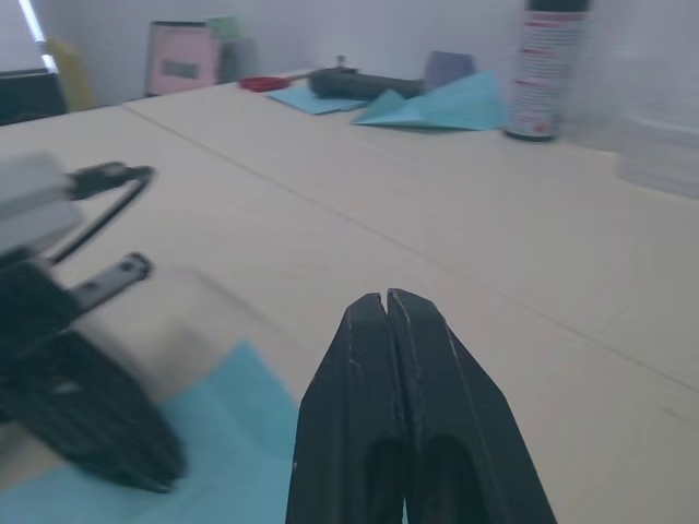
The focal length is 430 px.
- Find the distance between the spot at pixel (x=18, y=401) and the camera. Use inches. Round it. Format: JSON
- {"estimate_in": 6}
- If I'm looking through this camera, how far away is the spot at pixel (x=127, y=496)? Use inches. Round it. Format: JSON
- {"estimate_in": 6}
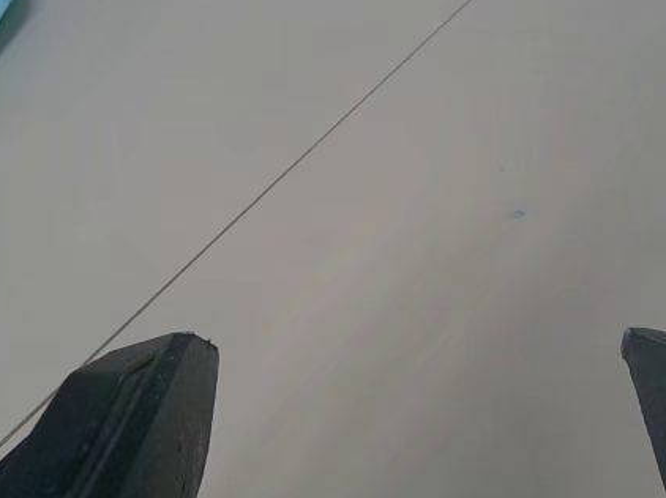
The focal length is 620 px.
- Find the distance between the spot at pixel (x=488, y=2) and the camera. Use inches. Round it. Format: JSON
- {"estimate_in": 13}
- If I'm looking through this camera, how far away is the spot at pixel (x=336, y=338)? Use inches. Round it. Format: JSON
- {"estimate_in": 9}
